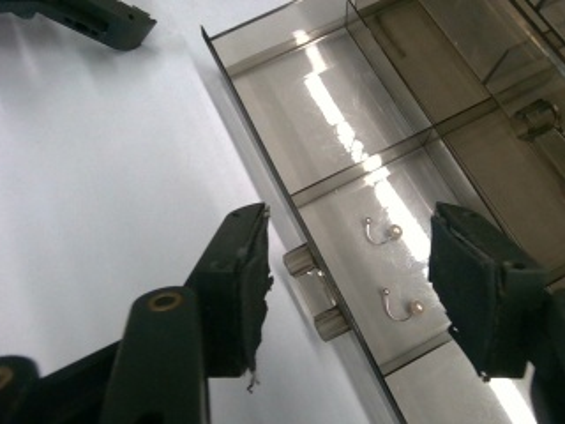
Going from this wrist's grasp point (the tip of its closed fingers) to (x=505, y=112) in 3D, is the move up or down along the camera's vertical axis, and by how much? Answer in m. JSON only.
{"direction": "up", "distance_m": 0.041}

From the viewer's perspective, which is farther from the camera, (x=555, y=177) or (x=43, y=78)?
(x=43, y=78)

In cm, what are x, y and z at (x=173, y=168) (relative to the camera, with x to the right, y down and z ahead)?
(-4.8, -1.9, 17.5)

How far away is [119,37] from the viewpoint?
7.16 inches

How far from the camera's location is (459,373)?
0.458 feet

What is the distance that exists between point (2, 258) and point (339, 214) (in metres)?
0.142

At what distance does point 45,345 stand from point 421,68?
0.658ft

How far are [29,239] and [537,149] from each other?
19.6cm

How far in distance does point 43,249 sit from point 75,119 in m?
0.062

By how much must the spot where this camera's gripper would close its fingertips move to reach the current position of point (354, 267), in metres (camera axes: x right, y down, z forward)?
(0.010, 0.016, 0.044)

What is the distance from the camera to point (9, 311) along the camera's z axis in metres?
0.163

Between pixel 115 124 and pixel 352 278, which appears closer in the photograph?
pixel 352 278

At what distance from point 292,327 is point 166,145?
0.098 meters

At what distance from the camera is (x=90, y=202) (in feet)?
0.570

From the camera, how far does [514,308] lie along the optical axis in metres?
0.065

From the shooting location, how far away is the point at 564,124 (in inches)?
4.16

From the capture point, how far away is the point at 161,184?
0.173 meters

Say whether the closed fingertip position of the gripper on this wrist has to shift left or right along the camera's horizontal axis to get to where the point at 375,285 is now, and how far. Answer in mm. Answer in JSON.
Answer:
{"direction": "right", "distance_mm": 18}

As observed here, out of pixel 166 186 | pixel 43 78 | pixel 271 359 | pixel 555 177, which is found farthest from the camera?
pixel 43 78

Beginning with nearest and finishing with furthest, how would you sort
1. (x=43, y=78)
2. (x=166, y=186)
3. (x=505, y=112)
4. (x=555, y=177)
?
(x=555, y=177)
(x=505, y=112)
(x=166, y=186)
(x=43, y=78)

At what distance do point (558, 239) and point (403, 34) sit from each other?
4.66 inches

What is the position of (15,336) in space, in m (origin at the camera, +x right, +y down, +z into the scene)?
(-0.104, 0.049, 0.160)

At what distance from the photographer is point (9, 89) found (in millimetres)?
194

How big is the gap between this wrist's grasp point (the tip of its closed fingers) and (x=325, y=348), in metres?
0.059

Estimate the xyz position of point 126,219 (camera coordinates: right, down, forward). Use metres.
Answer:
(-0.066, 0.003, 0.170)

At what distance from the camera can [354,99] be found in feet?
0.579
